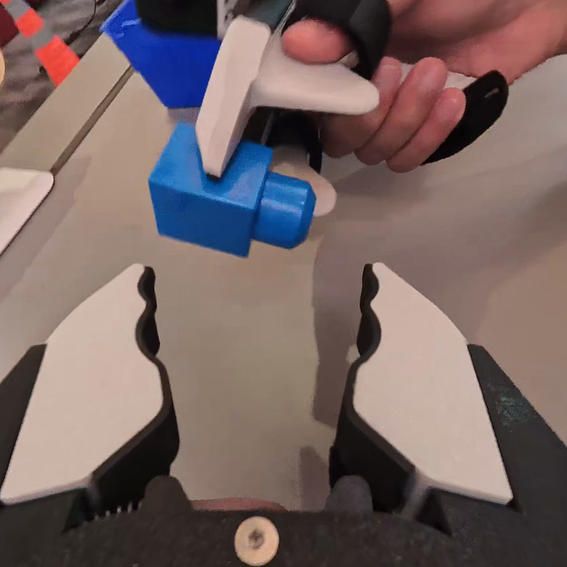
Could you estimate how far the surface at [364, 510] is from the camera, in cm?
5.6 centimetres.

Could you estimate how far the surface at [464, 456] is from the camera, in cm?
6.5 centimetres.

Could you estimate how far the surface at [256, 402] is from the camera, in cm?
23.2 centimetres.

